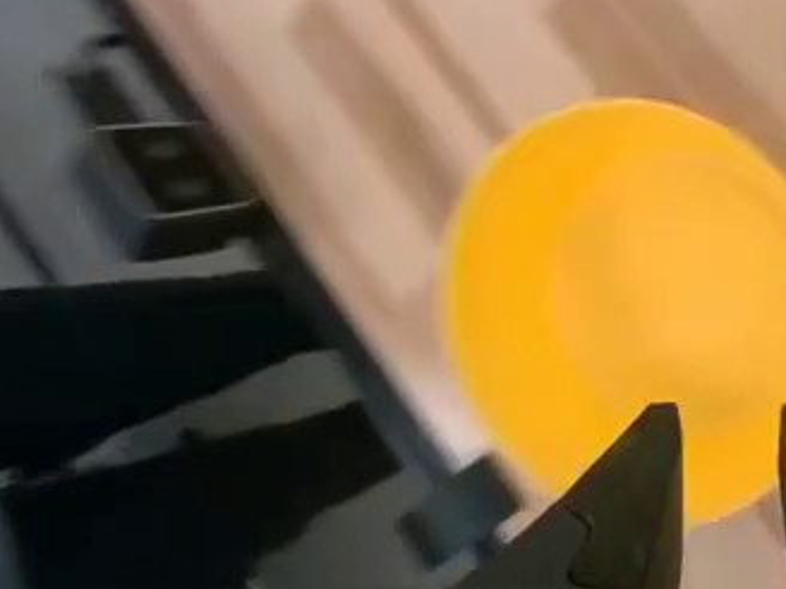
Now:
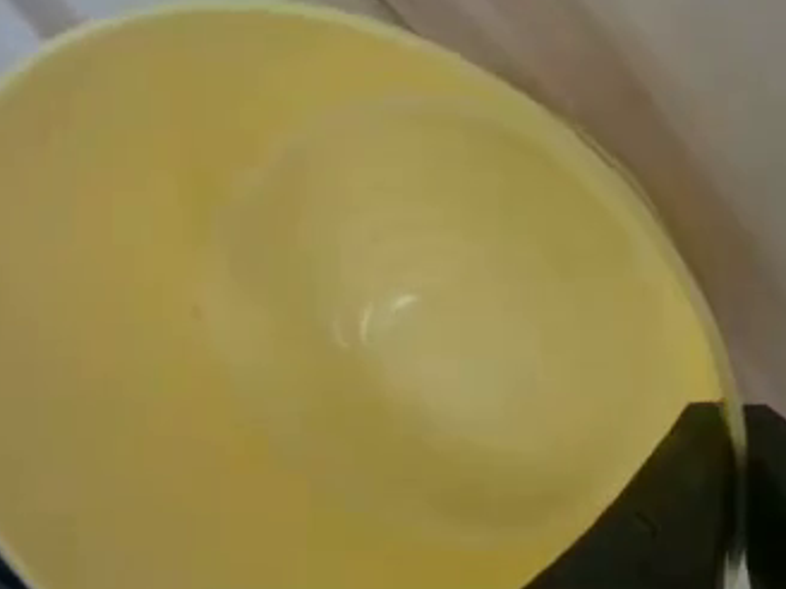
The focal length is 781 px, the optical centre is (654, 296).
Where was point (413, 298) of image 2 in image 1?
[679, 295]
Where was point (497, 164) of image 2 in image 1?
[734, 218]
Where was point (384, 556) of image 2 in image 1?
hidden
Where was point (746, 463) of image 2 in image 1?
on the gripper
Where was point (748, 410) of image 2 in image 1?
on the gripper
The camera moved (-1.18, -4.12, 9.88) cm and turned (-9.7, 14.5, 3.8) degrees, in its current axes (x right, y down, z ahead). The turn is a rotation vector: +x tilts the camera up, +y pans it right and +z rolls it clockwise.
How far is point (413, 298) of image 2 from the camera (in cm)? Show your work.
Same point in image 1: (679, 295)
Lens distortion: small
With the camera's turn undone = (679, 295) rotated by (9.7, -14.5, -3.8) degrees = (472, 164)
Disparity in y = 164 - 298 = -134 px
Pixels from centre = 164 - 296 = -132 px
Depth = (focal length · move down - pixels from centre · move ahead) / disparity = (781 · (-4.12) - (-132) · 9.88) / (-134) = (-3217.72 - (-1304.16)) / (-134) = -1913.56 / (-134) = 14.3 cm
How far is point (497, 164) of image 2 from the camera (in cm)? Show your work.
Same point in image 1: (734, 218)
Lens distortion: small
With the camera's turn undone = (734, 218) rotated by (9.7, -14.5, -3.8) degrees = (524, 80)
Disparity in y = 80 - 164 = -84 px
Pixels from centre = 80 - 296 = -216 px
Depth = (focal length · move down - pixels from centre · move ahead) / disparity = (781 · (-4.12) - (-216) · 9.88) / (-84) = (-3217.72 - (-2134.08)) / (-84) = -1083.64 / (-84) = 12.9 cm
